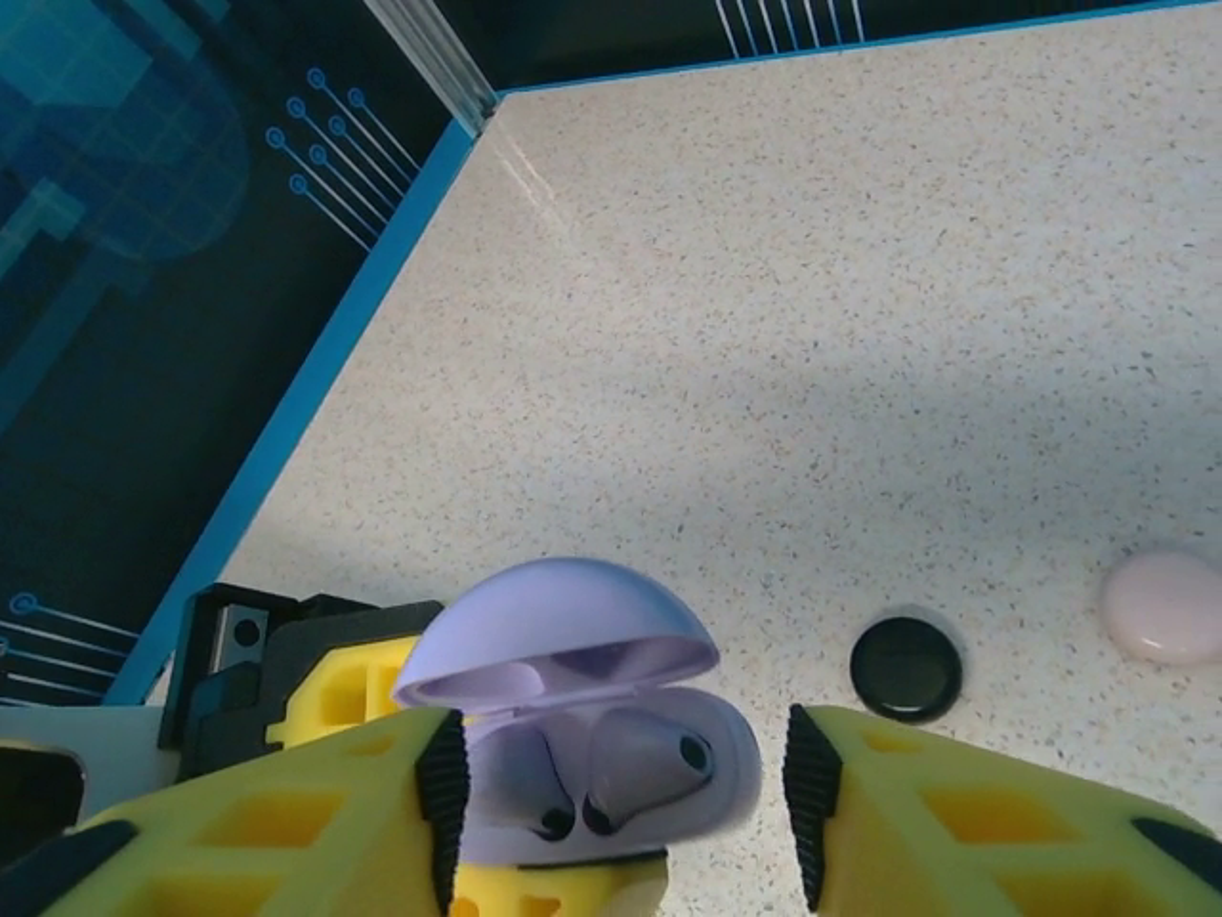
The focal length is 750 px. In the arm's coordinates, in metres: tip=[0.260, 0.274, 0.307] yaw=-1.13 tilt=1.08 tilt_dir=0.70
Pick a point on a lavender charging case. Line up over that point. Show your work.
Lavender charging case: at (736, 774)
Going straight down, the gripper lands at: (656, 758)
Offset right in the picture ≈ 0.008 m
Offset up in the picture ≈ -0.002 m
Picture right, in the arm's axes = (cos(yaw), sin(yaw)) = (cos(-1.13), sin(-1.13)) = (0.427, -0.904)
Picture up, in the arm's axes = (-sin(yaw), cos(yaw)) = (0.904, 0.427)
Move = offset right × picture right + offset up × picture up = 0.008 × (0.427, -0.904) + (-0.002) × (0.904, 0.427) = (0.002, -0.008) m
Goal = tip + move = (0.260, 0.274) + (0.002, -0.008) = (0.262, 0.266) m
Distance to move = √(0.002² + (-0.008)²) = 0.008 m
Already lined up (within 0.02 m)? 0.008 < 0.02, so yes
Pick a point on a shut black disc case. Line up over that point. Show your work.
Shut black disc case: at (905, 669)
Going straight down, the gripper lands at: (656, 758)
Offset right in the picture ≈ 0.011 m
Offset up in the picture ≈ 0.082 m
Picture right, in the arm's axes = (cos(yaw), sin(yaw)) = (cos(-1.13), sin(-1.13)) = (0.427, -0.904)
Picture up, in the arm's axes = (-sin(yaw), cos(yaw)) = (0.904, 0.427)
Move = offset right × picture right + offset up × picture up = 0.011 × (0.427, -0.904) + 0.082 × (0.904, 0.427) = (0.079, 0.025) m
Goal = tip + move = (0.260, 0.274) + (0.079, 0.025) = (0.339, 0.299) m
Distance to move = √(0.079² + 0.025²) = 0.083 m
Already lined up (within 0.02 m)? 0.083 ≥ 0.02, so no
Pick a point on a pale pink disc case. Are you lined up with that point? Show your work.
Pale pink disc case: at (1161, 606)
Going straight down, the gripper lands at: (656, 758)
Offset right in the picture ≈ 0.116 m
Offset up in the picture ≈ 0.093 m
Picture right, in the arm's axes = (cos(yaw), sin(yaw)) = (cos(-1.13), sin(-1.13)) = (0.427, -0.904)
Picture up, in the arm's axes = (-sin(yaw), cos(yaw)) = (0.904, 0.427)
Move = offset right × picture right + offset up × picture up = 0.116 × (0.427, -0.904) + 0.093 × (0.904, 0.427) = (0.134, -0.065) m
Goal = tip + move = (0.260, 0.274) + (0.134, -0.065) = (0.394, 0.209) m
Distance to move = √(0.134² + (-0.065)²) = 0.149 m
Lined up (within 0.02 m)? 0.149 ≥ 0.02, so no
